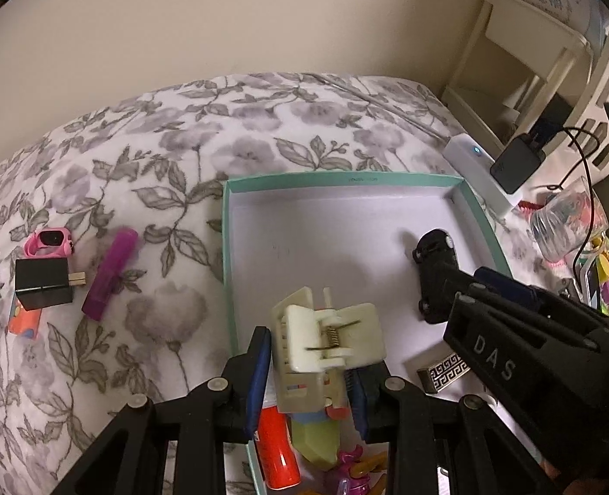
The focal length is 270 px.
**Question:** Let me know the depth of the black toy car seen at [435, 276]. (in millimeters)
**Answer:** 179 millimeters

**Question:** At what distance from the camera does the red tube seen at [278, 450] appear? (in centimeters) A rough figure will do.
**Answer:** 11 centimeters

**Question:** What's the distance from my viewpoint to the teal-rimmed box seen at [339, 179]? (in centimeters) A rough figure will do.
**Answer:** 21 centimeters

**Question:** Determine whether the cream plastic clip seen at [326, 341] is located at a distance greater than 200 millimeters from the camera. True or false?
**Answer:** False

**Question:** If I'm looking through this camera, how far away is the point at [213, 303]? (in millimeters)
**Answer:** 176 millimeters

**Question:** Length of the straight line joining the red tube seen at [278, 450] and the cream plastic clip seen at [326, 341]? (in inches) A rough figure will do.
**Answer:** 3 inches

